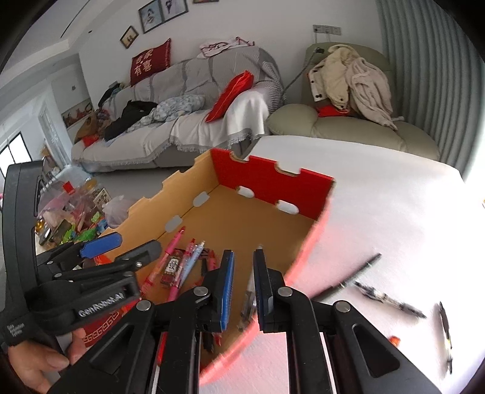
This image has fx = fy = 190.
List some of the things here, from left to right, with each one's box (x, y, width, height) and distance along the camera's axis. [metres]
- clear plastic bag: [103, 195, 33, 34]; 0.540 m
- red cardboard box: [107, 149, 226, 235]; 0.364 m
- pen: [172, 239, 24, 49]; 0.269 m
- pen: [179, 241, 26, 47]; 0.273 m
- red pillow: [205, 71, 49, 52]; 0.900 m
- gray sofa: [266, 42, 174, 118]; 0.857 m
- beige jacket: [309, 44, 51, 65]; 0.886 m
- pen: [312, 253, 70, 49]; 0.200 m
- red pillow: [318, 104, 32, 14]; 0.968 m
- beige jacket: [345, 58, 52, 73]; 0.748 m

